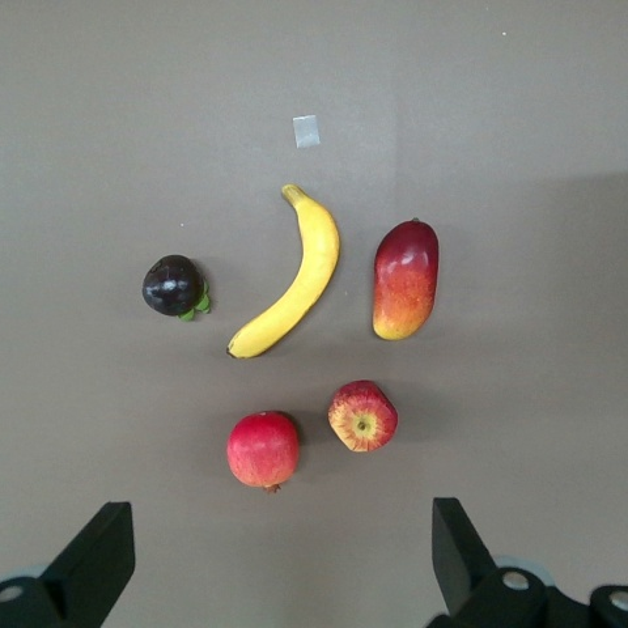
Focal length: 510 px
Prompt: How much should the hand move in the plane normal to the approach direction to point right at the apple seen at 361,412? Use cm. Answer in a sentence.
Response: The alignment correction needed for the apple seen at 361,412 in the gripper's frame is 5.3cm to the right and 6.1cm down.

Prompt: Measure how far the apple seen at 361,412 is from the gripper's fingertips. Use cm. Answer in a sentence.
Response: From the end effector fingertips to the apple seen at 361,412 it is 34.9cm.

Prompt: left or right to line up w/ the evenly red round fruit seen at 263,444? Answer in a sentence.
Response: With respect to the fingers, the evenly red round fruit seen at 263,444 is located on the left.

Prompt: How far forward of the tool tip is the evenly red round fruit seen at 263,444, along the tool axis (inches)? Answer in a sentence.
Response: Along the tool axis, the evenly red round fruit seen at 263,444 sits beyond the tool tip by 13.7in.

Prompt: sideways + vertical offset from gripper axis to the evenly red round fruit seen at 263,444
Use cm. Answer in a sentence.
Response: The sideways and vertical offset from the gripper's axis to the evenly red round fruit seen at 263,444 is 4.6cm to the left and 9.6cm down.

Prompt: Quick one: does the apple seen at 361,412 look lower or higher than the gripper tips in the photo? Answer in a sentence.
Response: The apple seen at 361,412 is higher in the photo.

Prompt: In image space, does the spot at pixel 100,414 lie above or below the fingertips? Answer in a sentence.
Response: The spot at pixel 100,414 appears above the fingertips in the photo.

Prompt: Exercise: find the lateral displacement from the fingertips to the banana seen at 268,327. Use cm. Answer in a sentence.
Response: Taken left-right from the claw, the banana seen at 268,327 is located 4.1cm to the left.

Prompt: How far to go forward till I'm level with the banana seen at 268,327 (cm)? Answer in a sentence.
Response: The gripper's remaining advance to be level with the banana seen at 268,327 is 36.2cm.

